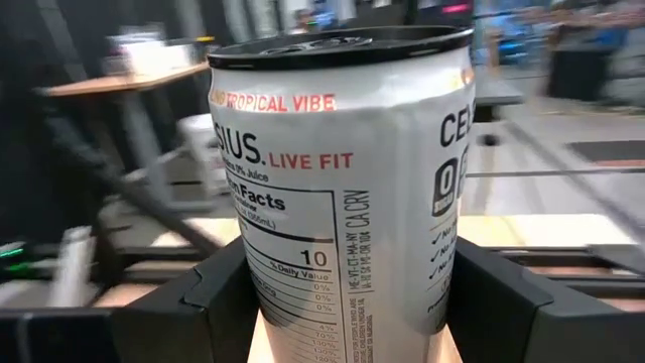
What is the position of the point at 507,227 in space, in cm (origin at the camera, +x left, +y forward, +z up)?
(-30.5, 52.6, -7.1)

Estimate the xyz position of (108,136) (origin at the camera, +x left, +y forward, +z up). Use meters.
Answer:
(1.612, 2.474, 0.360)

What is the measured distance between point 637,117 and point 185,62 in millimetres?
4161

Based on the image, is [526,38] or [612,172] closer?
[612,172]

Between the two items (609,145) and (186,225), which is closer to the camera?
(186,225)

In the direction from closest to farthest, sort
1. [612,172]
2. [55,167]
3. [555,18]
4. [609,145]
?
[55,167], [612,172], [609,145], [555,18]

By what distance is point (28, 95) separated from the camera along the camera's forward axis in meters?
0.371

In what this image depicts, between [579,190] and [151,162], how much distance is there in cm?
301.8

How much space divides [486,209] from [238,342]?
88.00 inches

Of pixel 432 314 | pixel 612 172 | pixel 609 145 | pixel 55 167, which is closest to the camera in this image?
pixel 432 314

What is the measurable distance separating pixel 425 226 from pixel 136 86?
245.2 centimetres

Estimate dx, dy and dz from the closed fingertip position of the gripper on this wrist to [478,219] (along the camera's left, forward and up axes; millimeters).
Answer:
(-261, 448, -42)

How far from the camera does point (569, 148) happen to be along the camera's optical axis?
267.0cm

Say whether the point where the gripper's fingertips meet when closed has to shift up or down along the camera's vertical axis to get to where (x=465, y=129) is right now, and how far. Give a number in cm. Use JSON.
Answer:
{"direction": "up", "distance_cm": 2.8}

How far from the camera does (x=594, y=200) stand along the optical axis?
6.502ft

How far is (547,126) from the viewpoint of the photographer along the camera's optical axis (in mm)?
3165

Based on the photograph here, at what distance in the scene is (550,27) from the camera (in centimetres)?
412.6

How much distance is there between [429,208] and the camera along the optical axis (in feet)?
0.199

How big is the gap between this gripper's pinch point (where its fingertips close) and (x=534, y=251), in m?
0.447

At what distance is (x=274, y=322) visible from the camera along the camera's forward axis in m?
0.078

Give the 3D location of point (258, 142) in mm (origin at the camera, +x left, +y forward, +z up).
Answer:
(10, 54, 7)

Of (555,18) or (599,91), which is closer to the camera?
(599,91)

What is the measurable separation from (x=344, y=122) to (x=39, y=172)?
500mm

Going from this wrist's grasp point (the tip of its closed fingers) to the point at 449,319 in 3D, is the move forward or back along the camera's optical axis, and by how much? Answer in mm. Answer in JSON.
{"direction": "back", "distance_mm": 20}

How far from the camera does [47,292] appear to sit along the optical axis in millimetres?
511

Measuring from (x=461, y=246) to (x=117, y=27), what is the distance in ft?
11.074

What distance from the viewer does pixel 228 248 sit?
3.41 inches
